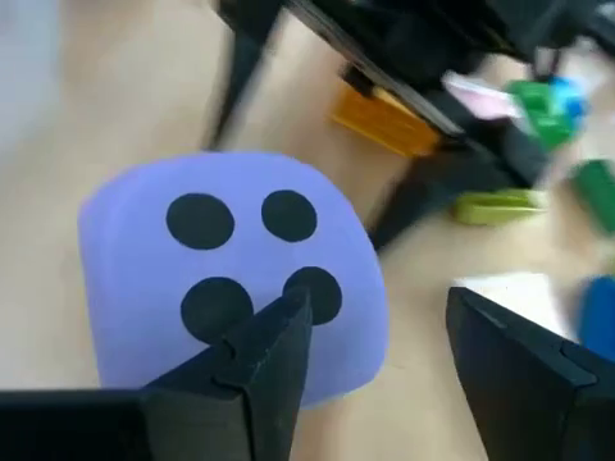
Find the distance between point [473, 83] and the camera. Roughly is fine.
It's 190 mm away.
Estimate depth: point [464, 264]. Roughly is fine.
Somewhere near 236 mm.
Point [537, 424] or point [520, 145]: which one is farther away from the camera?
Probably point [520, 145].
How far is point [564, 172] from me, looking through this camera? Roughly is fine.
I'd estimate 318 mm.
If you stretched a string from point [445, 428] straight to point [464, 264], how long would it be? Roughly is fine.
Roughly 91 mm in a straight line.
